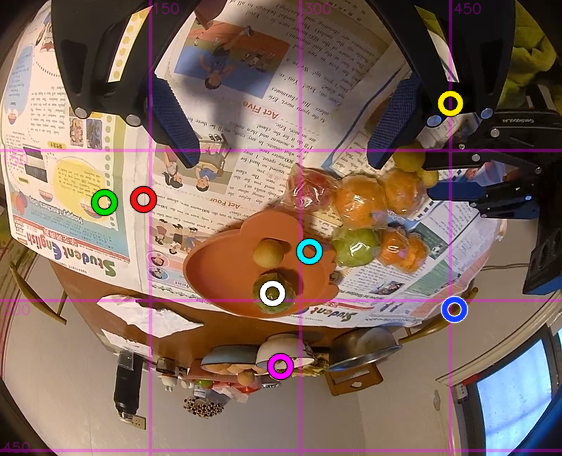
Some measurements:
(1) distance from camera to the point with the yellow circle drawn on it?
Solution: 5.1 cm
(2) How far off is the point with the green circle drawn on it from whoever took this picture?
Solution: 15.1 cm
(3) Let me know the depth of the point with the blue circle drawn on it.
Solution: 73.1 cm
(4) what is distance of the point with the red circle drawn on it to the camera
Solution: 15.6 cm
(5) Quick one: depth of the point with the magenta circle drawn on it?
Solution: 39.5 cm
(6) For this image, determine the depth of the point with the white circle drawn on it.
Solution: 20.5 cm
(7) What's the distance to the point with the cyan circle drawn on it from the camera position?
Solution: 17.7 cm
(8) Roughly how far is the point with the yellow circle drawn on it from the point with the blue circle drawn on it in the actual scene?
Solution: 111.9 cm
